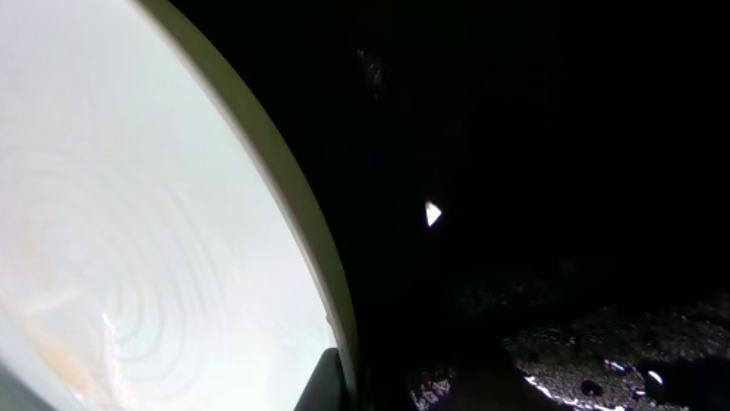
What is the depth separation between pixel (219, 238) and pixel (59, 370), the farther of the two (meters)? Answer in a sentence.
=> In this image, pixel (59, 370) is behind pixel (219, 238) by roughly 0.059 m.
How much distance separates the camera from pixel (59, 65) (meters)? Answer in a sentence.
=> From where the picture was taken, pixel (59, 65) is about 0.108 m away.
Find the distance between pixel (141, 19) and the camera. (Unit: meters) Tell me briefly.
=> The image puts pixel (141, 19) at a depth of 0.091 m.
Does pixel (37, 383) sit beyond the 0.26 m mark from the camera?
=> no
What's the depth to pixel (216, 144) (meters)? Tell me briefly.
=> Pixel (216, 144) appears at a camera distance of 0.099 m.
What's the distance between pixel (37, 383) and pixel (219, 238) (meters)? Tell me briefly.
=> Pixel (37, 383) and pixel (219, 238) sit about 0.127 m from each other.
